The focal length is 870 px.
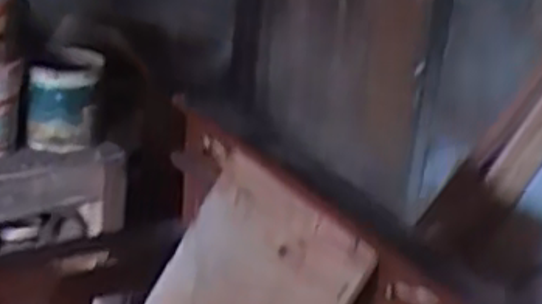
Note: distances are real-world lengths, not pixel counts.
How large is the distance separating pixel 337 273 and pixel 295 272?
0.067m

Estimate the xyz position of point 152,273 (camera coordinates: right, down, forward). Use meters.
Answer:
(-0.152, 0.158, 1.132)

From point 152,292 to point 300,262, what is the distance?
0.245 m

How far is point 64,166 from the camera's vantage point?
1792 millimetres

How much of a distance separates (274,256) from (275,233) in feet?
0.088

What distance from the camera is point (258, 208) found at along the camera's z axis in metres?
1.024

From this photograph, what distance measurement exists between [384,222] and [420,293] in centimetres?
18.0

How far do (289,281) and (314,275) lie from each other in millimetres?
37

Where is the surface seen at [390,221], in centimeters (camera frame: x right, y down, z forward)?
(14.2, 8.2, 102.6)

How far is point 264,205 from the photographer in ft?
3.339

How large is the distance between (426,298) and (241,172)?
310mm

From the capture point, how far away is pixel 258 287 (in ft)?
3.254

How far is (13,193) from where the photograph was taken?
172.9 centimetres

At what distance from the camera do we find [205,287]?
1046 millimetres

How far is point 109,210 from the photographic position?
1.938m

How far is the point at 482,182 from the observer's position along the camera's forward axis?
1.240 m

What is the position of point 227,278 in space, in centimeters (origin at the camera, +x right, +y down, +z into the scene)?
(-5.1, 14.9, 102.3)

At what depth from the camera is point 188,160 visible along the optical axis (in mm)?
1204
